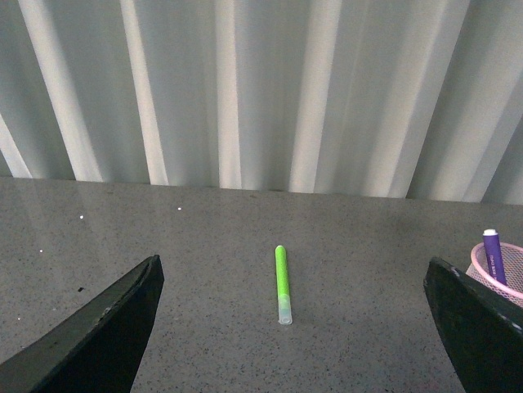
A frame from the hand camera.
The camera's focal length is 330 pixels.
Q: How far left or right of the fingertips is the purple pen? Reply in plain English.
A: 0.264 metres to the right or so.
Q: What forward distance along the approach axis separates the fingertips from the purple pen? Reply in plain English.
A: 0.231 metres.
